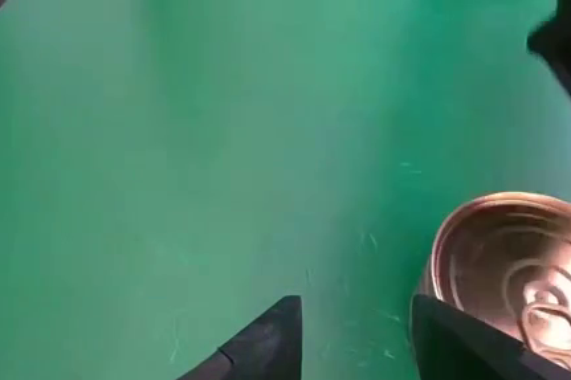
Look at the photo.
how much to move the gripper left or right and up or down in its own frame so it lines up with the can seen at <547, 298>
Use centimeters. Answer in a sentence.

Move the gripper 7.3 centimetres to the right and 2.1 centimetres down.

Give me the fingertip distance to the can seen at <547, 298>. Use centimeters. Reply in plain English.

Distance from the fingertips to the can seen at <547, 298>: 8.9 centimetres.

